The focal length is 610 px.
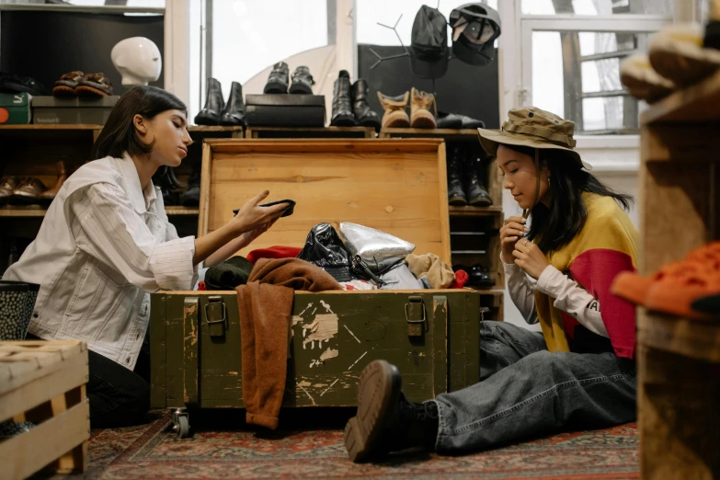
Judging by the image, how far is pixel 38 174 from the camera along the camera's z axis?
3.06 meters

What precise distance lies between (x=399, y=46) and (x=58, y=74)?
182 cm

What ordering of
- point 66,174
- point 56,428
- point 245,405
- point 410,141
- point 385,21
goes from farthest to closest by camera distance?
point 385,21 → point 66,174 → point 410,141 → point 245,405 → point 56,428

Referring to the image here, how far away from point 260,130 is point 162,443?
1.54m

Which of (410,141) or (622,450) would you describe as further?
(410,141)

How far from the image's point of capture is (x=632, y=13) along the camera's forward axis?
11.5ft

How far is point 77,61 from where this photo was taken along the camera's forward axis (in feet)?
10.6

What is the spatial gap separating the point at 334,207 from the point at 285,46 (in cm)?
142

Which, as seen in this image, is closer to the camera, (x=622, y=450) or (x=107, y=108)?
(x=622, y=450)

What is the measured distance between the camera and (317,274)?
5.38 feet

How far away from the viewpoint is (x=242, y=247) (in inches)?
81.7

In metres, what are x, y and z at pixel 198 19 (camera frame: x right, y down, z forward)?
(-0.88, -1.20, 3.33)

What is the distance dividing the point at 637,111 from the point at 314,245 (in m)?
2.35

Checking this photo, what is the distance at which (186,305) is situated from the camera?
1.60 m

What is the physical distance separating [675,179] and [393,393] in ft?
2.16

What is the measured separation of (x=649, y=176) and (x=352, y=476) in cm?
83

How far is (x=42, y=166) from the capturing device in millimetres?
3061

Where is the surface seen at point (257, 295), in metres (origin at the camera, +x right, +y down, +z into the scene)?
(-0.27, 0.14, 1.58)

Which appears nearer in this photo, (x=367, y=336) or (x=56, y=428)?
(x=56, y=428)

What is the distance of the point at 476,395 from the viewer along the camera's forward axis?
147 cm

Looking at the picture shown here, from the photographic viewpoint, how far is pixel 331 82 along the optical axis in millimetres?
3318

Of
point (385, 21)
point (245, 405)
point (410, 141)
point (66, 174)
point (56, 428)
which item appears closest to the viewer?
point (56, 428)

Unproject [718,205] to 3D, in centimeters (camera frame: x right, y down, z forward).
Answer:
(53, -5, 90)
